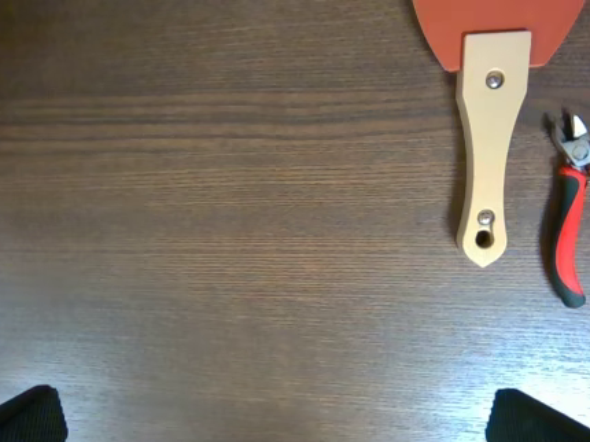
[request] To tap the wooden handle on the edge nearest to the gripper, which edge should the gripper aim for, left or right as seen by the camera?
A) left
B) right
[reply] A)
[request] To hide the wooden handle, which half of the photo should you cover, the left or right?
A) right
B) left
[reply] A)
